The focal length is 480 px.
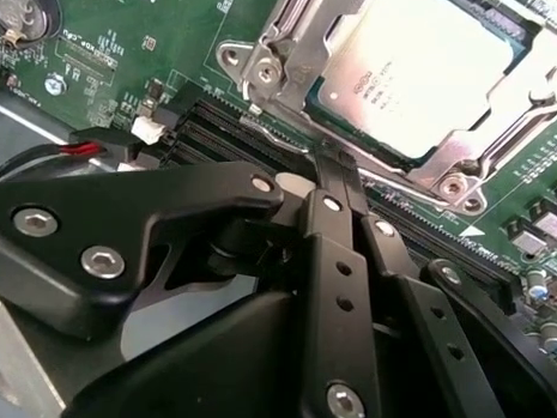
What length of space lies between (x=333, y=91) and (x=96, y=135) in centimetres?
8.2

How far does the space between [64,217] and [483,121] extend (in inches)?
4.45

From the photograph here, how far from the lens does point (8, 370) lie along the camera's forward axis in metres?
0.072

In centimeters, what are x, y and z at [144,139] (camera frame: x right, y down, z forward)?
(-4.3, -2.2, 15.3)

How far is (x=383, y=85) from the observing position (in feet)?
0.436

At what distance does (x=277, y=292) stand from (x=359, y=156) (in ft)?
0.259

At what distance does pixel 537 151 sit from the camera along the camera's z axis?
5.60 inches

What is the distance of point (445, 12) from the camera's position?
0.383 feet

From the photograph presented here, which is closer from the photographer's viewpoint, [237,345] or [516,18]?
[237,345]

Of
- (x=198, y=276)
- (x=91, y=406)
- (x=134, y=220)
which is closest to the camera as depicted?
(x=91, y=406)

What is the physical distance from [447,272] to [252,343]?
2.44 inches

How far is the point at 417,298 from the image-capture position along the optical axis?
94 mm

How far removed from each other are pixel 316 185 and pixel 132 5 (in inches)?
3.16

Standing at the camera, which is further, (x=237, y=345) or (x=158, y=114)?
(x=158, y=114)

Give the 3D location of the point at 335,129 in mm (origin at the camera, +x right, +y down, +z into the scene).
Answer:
(18, -25, 151)

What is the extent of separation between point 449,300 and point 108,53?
0.431 feet

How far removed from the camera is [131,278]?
0.237 ft

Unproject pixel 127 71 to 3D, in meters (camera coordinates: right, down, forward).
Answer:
(-0.051, -0.047, 0.161)

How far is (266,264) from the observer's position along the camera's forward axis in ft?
0.377

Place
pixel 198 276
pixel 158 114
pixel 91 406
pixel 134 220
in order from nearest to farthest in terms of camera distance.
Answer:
pixel 91 406, pixel 134 220, pixel 198 276, pixel 158 114

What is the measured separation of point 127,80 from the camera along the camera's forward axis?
0.164 m

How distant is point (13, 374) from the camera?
7.1 cm

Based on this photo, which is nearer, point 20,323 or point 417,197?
point 20,323
